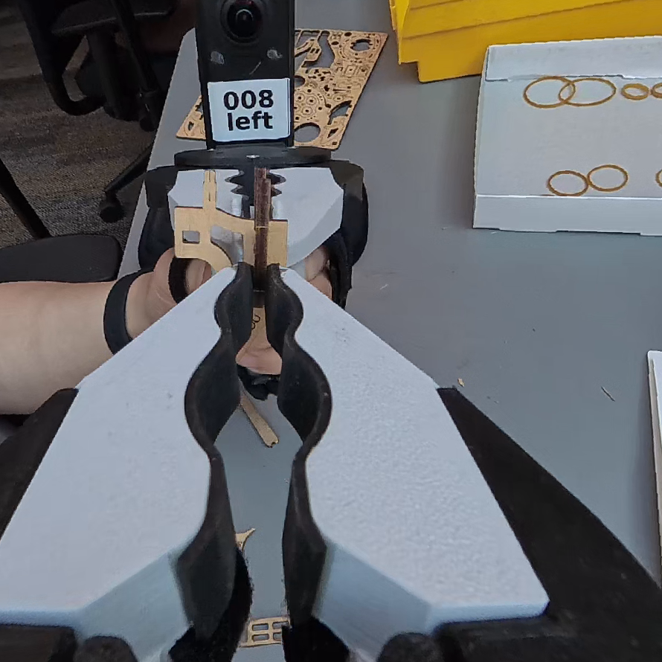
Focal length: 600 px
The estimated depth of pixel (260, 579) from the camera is 0.333 metres.
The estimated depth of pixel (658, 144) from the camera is 0.486 metres.
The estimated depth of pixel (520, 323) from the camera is 0.411 metres.
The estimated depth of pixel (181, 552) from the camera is 0.069 metres.
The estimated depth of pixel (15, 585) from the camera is 0.063 metres.
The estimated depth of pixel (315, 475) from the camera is 0.080 metres.
